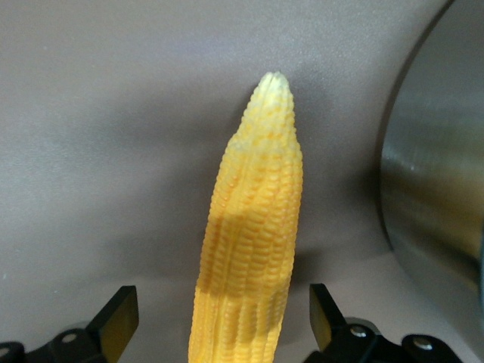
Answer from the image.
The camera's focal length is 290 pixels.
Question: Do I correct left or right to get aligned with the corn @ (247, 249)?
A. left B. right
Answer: B.

